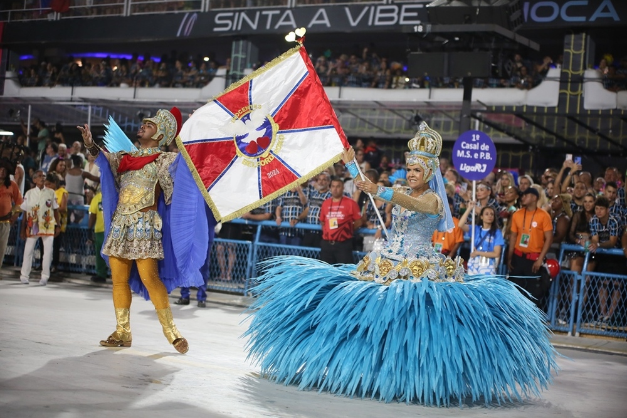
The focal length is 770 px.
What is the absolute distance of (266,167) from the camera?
256 inches

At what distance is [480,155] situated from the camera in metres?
10.4

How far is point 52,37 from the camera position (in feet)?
85.8

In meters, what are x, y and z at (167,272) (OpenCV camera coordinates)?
(-1.25, 0.54, 6.60)

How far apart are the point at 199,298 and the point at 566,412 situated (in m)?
5.82

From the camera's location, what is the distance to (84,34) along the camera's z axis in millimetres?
26625

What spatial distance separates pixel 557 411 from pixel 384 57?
66.5 feet

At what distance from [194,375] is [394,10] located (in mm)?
18204

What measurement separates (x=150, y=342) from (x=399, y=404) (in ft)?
8.74

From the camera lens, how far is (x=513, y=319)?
5.40 meters

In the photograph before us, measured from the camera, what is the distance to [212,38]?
26953 millimetres

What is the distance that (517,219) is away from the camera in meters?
9.80

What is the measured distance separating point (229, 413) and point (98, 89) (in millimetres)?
22476

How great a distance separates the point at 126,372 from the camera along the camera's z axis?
5383 mm

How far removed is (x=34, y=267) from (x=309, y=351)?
8881mm

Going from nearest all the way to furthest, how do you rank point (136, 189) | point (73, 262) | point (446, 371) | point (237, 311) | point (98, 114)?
point (446, 371), point (136, 189), point (237, 311), point (73, 262), point (98, 114)

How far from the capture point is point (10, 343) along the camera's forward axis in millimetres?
6078

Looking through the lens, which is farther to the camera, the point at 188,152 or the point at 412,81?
the point at 412,81

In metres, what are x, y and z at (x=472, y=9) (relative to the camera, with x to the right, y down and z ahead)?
(2.25, -2.82, 10.91)

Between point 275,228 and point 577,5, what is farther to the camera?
point 577,5

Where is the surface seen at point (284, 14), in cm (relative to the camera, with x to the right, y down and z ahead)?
(-90, -597, 2367)

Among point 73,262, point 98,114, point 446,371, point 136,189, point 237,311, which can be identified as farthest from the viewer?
point 98,114

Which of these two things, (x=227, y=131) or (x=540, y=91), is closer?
(x=227, y=131)
